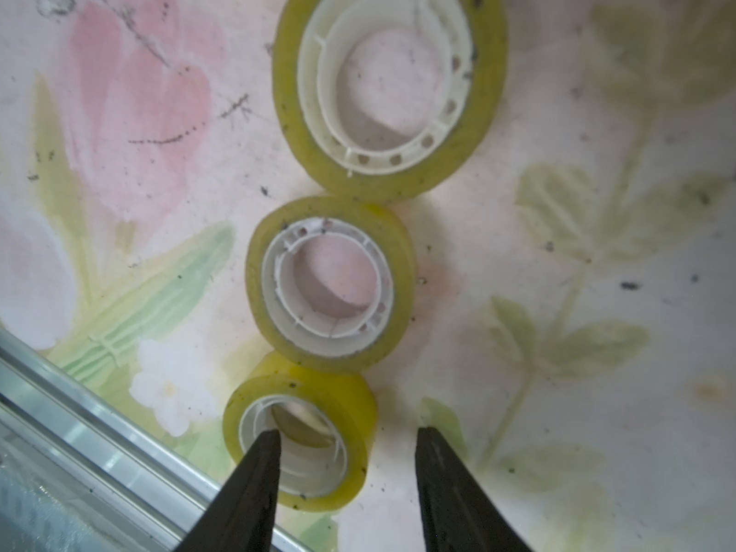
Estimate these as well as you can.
**Question:** Move the end effector until it points at the yellowish roll at x=323, y=457 — how far in each direction, sideways and vertical?
**Answer:** 0.8 cm to the left, 1.2 cm down

